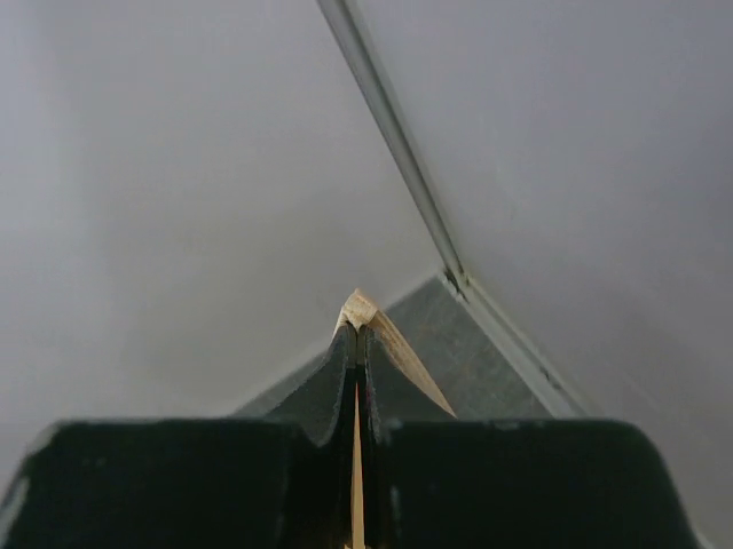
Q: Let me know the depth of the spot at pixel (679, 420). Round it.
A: 34 cm
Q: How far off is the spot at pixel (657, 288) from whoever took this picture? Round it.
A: 26 cm
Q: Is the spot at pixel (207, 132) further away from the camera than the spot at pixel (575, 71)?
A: yep
